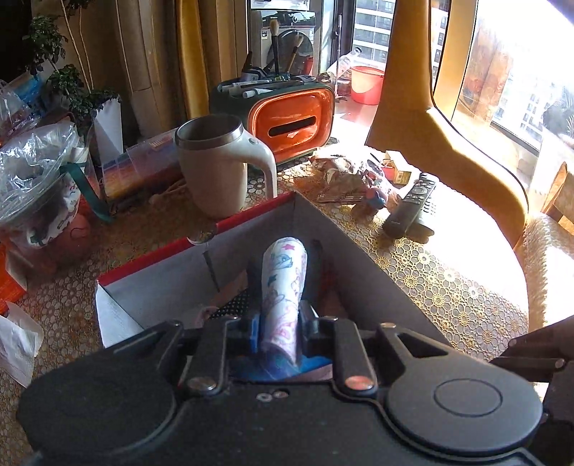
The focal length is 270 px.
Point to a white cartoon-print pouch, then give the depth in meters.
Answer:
[283,283], 0.134 meters

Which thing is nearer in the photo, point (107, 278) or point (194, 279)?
point (107, 278)

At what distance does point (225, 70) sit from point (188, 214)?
4.167ft

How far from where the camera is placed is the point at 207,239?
8.90 inches

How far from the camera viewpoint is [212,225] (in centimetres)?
37.4

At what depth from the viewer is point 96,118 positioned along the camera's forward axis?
1.027 meters

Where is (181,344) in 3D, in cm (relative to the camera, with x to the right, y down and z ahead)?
(-3.4, 3.4, 8.2)

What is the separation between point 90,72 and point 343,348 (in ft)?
5.632

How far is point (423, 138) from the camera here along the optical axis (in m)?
0.699

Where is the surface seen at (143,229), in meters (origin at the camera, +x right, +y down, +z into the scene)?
(-0.209, -0.022, 0.365)

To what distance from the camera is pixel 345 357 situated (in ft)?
0.235

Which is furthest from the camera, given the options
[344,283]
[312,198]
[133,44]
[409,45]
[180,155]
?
[133,44]

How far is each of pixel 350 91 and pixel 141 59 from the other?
1.795 m

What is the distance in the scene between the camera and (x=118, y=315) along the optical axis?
197 mm

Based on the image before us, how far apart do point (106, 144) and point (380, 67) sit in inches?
92.50

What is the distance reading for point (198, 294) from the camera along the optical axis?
0.263m

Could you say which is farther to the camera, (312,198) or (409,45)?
(409,45)

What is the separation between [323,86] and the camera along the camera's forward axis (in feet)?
1.262
